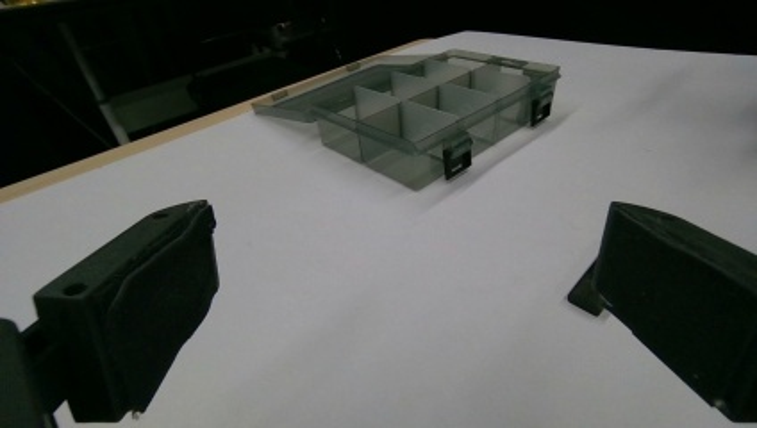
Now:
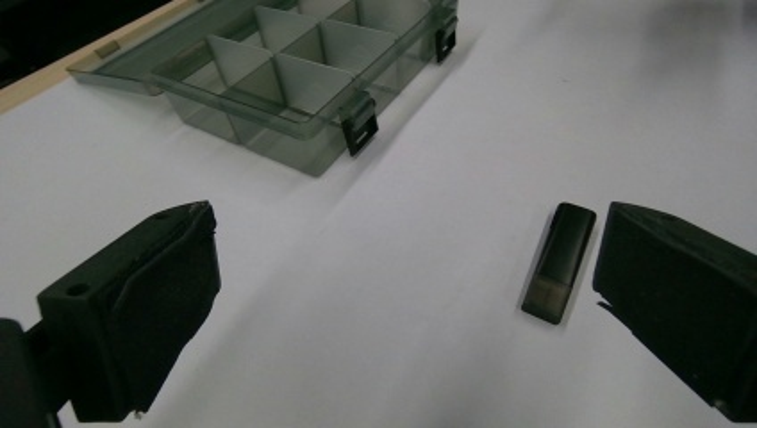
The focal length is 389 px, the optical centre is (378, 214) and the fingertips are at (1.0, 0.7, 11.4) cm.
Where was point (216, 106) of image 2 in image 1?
[353, 129]
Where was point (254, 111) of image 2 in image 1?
[380, 134]
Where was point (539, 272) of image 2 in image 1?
[588, 275]
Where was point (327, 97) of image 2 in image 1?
[435, 130]
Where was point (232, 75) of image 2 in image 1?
[366, 113]
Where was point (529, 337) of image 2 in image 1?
[572, 325]
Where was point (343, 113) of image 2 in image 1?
[445, 143]
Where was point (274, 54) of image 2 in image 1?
[400, 101]
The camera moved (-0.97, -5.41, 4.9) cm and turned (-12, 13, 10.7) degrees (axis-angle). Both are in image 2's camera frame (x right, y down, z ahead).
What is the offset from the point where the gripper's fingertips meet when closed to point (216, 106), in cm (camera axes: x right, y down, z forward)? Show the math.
In image 1: (353, 129)
Lens distortion: small
Corrected for the turn = (353, 129) rotated by (12, -13, -10.7) degrees = (230, 48)
Disparity in y = 48 − 106 = -58 px
Pixels from centre = 48 − 214 = -166 px
Depth = (focal length × move down − pixels from centre × move ahead) ÷ disparity = (389 × (-5.41) − (-166) × 4.9) ÷ (-58) = (-2104.49 − (-813.4)) ÷ (-58) = -1291.09 ÷ (-58) = 22.3 cm
Right of the camera = (x − centre x) × depth ÷ focal length = (216 − 378) × 22.3 ÷ 389 = -9.3 cm
Down from the camera = (y − centre y) × depth ÷ focal length = (106 − 214) × 22.3 ÷ 389 = -6.2 cm
From the fingertips = (right, down, depth) − fingertips = (-9.3, -6.2, 22.3) − (1.0, 0.7, 11.4) = (-10.3, -6.9, 10.9) cm
Between the fingers? no
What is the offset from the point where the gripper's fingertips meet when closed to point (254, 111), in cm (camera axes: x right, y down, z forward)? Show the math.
In image 1: (380, 134)
Lens distortion: small
Corrected for the turn = (380, 134) rotated by (12, -13, -10.7) degrees = (263, 50)
Disparity in y = 50 − 111 = -61 px
Pixels from centre = 50 − 214 = -164 px
Depth = (focal length × move down − pixels from centre × move ahead) ÷ disparity = (389 × (-5.41) − (-164) × 4.9) ÷ (-61) = (-2104.49 − (-803.6)) ÷ (-61) = -1300.89 ÷ (-61) = 21.3 cm
Right of the camera = (x − centre x) × depth ÷ focal length = (254 − 378) × 21.3 ÷ 389 = -6.8 cm
Down from the camera = (y − centre y) × depth ÷ focal length = (111 − 214) × 21.3 ÷ 389 = -5.6 cm
From the fingertips = (right, down, depth) − fingertips = (-6.8, -5.6, 21.3) − (1.0, 0.7, 11.4) = (-7.8, -6.3, 9.9) cm
Between the fingers? no
